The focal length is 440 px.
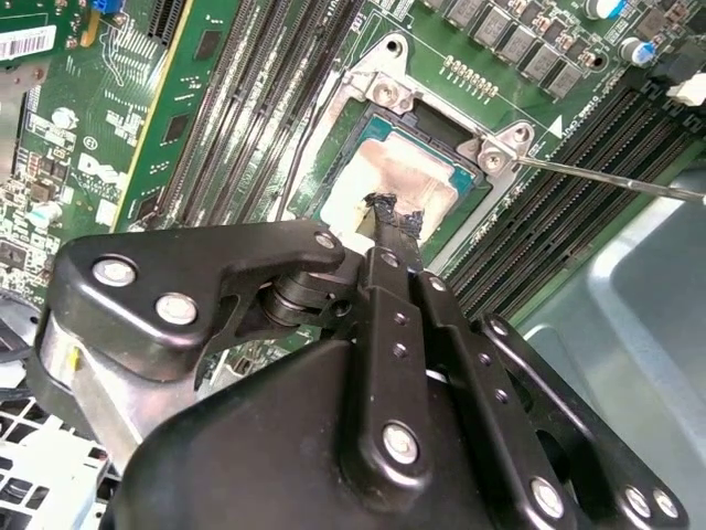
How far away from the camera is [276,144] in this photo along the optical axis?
16.3 centimetres

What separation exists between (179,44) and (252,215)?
2.92 inches

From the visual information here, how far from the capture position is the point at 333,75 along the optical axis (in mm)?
150

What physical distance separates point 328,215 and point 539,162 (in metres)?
0.08

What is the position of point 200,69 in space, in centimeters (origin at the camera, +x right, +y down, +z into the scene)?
(-4.8, -6.1, 13.7)

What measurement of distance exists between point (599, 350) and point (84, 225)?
8.56 inches

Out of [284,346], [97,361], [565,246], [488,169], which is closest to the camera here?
[97,361]

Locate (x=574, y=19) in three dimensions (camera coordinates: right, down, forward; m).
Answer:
(0.071, -0.078, 0.139)

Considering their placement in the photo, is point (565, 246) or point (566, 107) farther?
point (565, 246)

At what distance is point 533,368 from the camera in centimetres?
10.8

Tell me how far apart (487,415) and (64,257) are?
2.93 inches

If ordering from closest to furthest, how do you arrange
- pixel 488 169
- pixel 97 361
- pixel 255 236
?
pixel 97 361, pixel 255 236, pixel 488 169

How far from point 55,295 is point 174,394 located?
2.4cm

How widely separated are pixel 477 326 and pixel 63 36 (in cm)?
14.4

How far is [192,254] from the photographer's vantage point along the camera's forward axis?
0.08 metres

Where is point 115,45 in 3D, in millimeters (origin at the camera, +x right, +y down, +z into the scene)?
(-81, -74, 148)

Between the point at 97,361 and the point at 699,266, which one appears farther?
the point at 699,266

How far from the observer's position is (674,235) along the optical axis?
16.3 cm

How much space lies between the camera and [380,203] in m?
0.16

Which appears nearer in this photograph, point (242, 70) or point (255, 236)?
point (255, 236)

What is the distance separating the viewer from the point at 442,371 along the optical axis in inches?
3.85

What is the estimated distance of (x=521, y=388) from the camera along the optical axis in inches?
4.23

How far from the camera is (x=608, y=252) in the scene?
0.602 ft
